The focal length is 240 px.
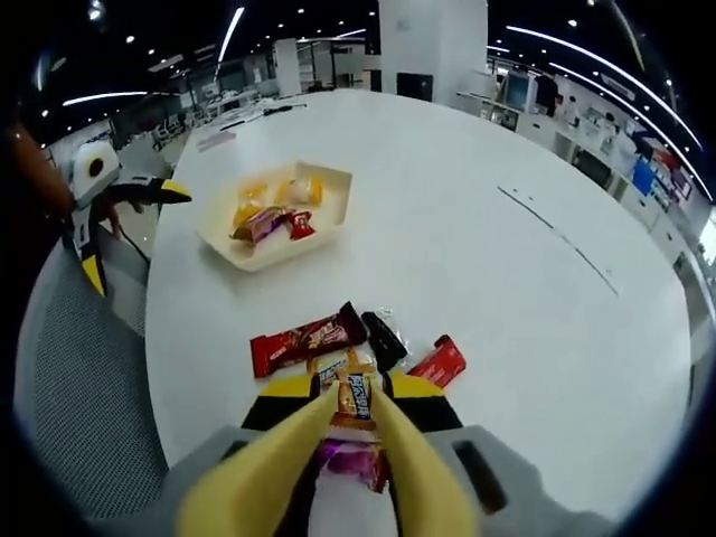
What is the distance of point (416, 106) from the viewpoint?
2.745 feet

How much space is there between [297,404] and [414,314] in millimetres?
148

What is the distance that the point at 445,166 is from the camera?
40.0cm

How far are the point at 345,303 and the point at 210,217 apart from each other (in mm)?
227

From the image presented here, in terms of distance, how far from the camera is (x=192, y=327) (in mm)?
201

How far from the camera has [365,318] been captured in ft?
0.633

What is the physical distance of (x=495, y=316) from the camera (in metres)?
0.196

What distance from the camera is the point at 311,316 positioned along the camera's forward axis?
20.8cm

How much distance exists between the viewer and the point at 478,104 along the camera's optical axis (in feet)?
6.987

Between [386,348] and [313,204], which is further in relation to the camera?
[313,204]

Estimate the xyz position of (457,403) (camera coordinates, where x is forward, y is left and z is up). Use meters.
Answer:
(0.150, -0.080, -0.102)

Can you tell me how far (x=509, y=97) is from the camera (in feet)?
4.684

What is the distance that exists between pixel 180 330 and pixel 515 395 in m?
0.329

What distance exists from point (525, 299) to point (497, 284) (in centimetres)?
3.8

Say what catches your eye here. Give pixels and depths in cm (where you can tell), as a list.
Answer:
- white table [470, 245]: 25.8 cm
- black packet [382, 339]: 18.0 cm
- long red bar [305, 339]: 18.0 cm
- mesh chair [84, 414]
- purple wrapper [356, 461]: 11.6 cm
- shorter red bar [439, 361]: 16.0 cm

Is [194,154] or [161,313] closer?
[161,313]

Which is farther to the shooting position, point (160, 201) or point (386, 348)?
point (160, 201)

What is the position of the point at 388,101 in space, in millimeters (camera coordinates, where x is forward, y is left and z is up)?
(924, -169, 830)
